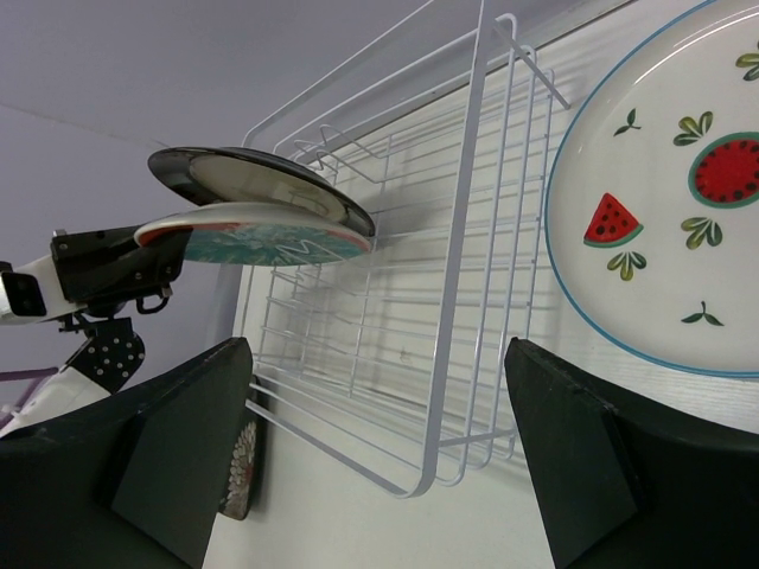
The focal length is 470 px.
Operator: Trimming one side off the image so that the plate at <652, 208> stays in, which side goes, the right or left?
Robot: left
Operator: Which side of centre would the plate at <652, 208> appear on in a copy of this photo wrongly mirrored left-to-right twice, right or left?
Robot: right
